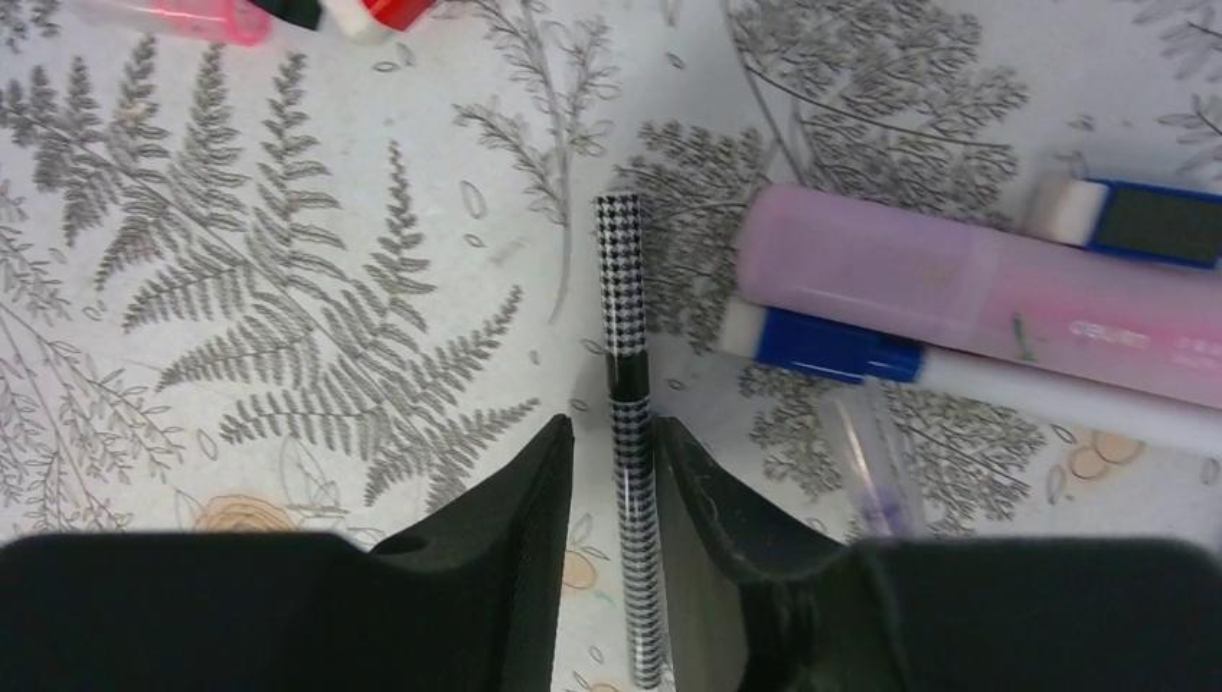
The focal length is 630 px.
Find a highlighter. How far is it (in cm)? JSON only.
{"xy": [980, 296], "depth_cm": 11.6}
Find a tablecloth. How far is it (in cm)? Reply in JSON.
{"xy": [288, 332], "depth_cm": 16.1}
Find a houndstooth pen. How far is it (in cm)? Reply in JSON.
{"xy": [629, 418], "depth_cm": 14.6}
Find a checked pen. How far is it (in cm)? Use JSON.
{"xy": [623, 289], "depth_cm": 13.7}
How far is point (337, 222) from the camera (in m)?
0.15
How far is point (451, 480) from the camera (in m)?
0.17
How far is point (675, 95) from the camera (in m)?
0.13
